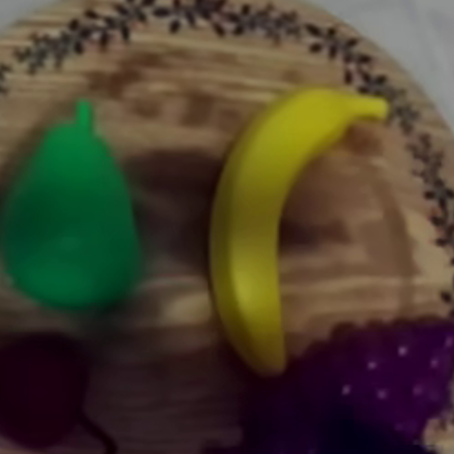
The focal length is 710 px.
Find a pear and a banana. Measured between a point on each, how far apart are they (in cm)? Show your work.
Pear: pixel (70, 221), depth ≈ 27.8 cm
Banana: pixel (265, 221), depth ≈ 29.9 cm
Difference in the image plane ≈ 8.0 cm
Depth difference = 29.9 − 27.8 = 2.1 cm
Distance = √(difference in the image plane² + depth difference²) = √(8.0² + 2.1²) = 8.3 cm
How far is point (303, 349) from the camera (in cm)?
32.7
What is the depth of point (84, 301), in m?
0.288
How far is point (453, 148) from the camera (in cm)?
33.6
